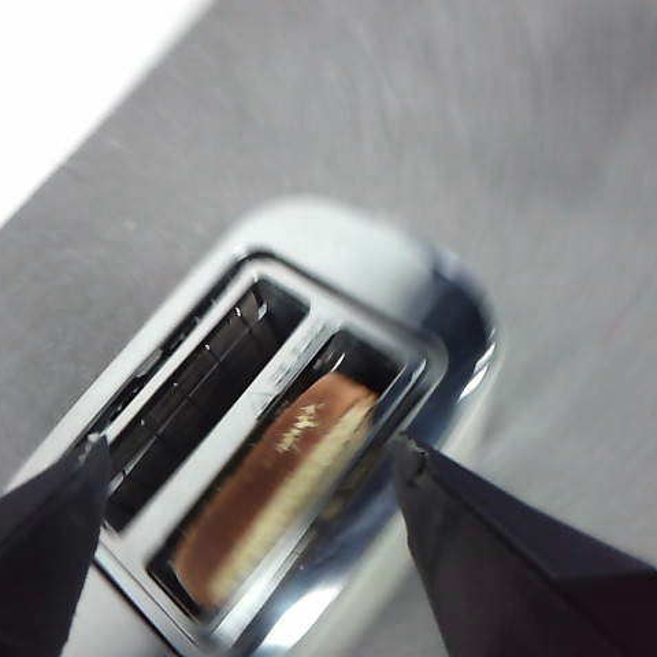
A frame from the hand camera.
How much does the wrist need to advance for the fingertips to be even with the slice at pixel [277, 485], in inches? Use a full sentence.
In the gripper's forward direction, the gap from the tips to the slice at pixel [277, 485] measures 3.4 in.

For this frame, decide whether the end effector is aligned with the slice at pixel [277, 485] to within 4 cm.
No.

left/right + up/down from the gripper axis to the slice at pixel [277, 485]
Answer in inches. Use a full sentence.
Aligning the claw with the slice at pixel [277, 485] in the gripper's own frame takes 0.4 in to the right and 2.6 in down.

